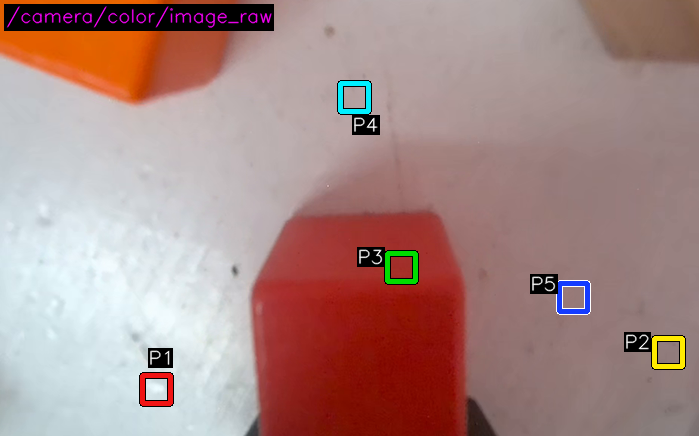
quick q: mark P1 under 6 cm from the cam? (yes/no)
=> No.
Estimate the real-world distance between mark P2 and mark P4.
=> 7.5 cm.
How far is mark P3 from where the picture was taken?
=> 6.9 cm.
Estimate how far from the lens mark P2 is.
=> 9.8 cm.
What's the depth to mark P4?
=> 8.7 cm.
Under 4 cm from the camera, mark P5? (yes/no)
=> No.
